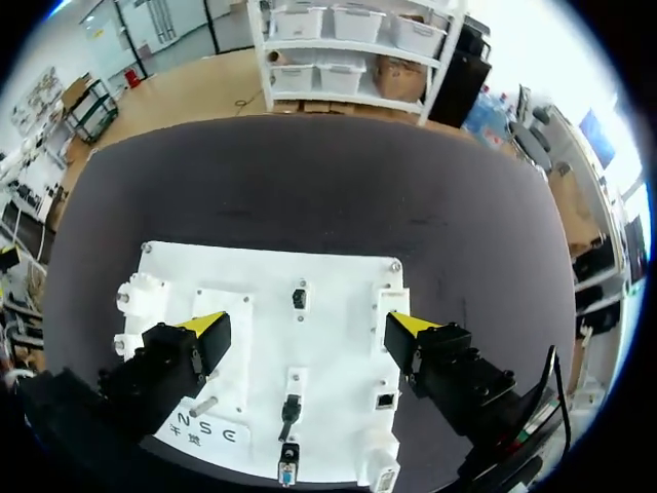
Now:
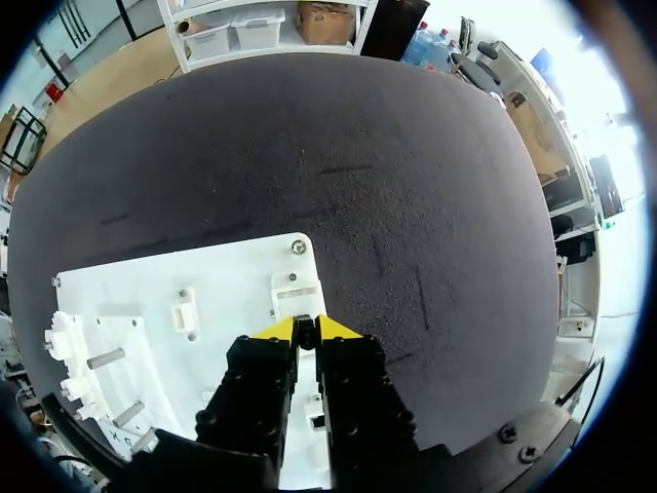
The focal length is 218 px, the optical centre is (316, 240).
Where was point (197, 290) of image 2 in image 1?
[313, 283]
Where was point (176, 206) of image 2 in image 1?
[303, 220]
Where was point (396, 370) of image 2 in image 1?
hidden
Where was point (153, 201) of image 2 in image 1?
[281, 211]
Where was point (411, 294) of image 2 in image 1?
[459, 316]
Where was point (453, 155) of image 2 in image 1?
[500, 220]
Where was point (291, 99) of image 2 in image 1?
[392, 160]
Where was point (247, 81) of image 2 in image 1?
[360, 137]
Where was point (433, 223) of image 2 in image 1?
[480, 269]
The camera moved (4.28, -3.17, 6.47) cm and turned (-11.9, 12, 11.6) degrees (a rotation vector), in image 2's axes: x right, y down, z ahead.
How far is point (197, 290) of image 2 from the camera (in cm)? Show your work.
Same point in image 1: (313, 283)
Lens distortion: too large to triangulate
Depth ≈ 13.0 cm
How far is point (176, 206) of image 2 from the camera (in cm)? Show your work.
Same point in image 1: (303, 220)
Lens distortion: too large to triangulate
Depth ≈ 14.5 cm
